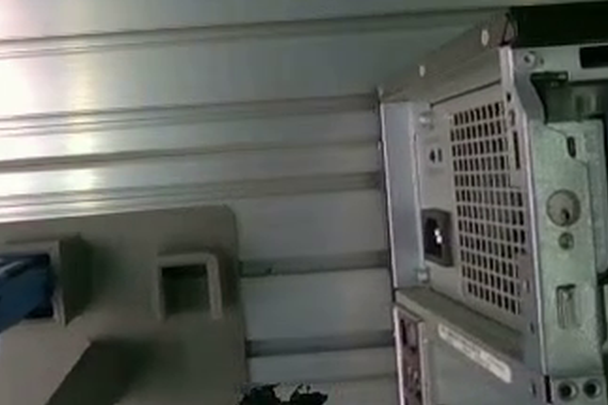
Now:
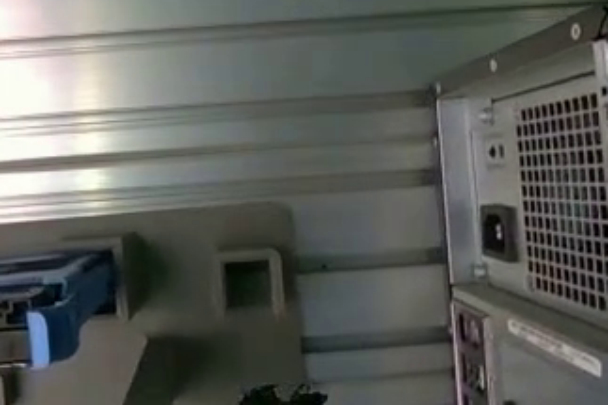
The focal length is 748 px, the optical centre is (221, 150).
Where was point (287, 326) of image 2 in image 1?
[227, 330]
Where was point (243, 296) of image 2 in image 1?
[182, 300]
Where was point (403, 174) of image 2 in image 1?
[351, 177]
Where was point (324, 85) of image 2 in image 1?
[269, 89]
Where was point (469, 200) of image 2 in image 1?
[412, 204]
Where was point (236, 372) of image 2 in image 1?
[179, 375]
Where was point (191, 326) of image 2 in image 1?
[134, 330]
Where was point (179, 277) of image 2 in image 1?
[123, 281]
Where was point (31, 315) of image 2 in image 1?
out of view
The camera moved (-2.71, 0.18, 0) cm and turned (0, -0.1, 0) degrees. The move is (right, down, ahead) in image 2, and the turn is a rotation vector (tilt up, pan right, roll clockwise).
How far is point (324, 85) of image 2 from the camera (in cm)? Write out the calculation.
Match in image 1: (269, 89)
Lens distortion: small
Without the rotation = (269, 89) rotated by (0, 0.1, 0) degrees = (270, 89)
Shift in x = 270 − 324 = -54 px
Pixels from centre = 270 − 221 = 49 px
Depth = (focal length × move right − pixels from centre × move ahead) ÷ shift = (748 × (-2.71) − 49 × 0) ÷ (-54) = (-2027.08 − 0) ÷ (-54) = -2027.08 ÷ (-54) = 37.5 cm
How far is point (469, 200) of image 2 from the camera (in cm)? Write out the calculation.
Match in image 1: (412, 204)
Lens distortion: small
Without the rotation = (412, 204) rotated by (0, 0.1, 0) degrees = (413, 204)
Shift in x = 413 − 469 = -56 px
Pixels from centre = 413 − 221 = 192 px
Depth = (focal length × move right − pixels from centre × move ahead) ÷ shift = (748 × (-2.71) − 192 × 0) ÷ (-56) = (-2027.08 − 0) ÷ (-56) = -2027.08 ÷ (-56) = 36.2 cm
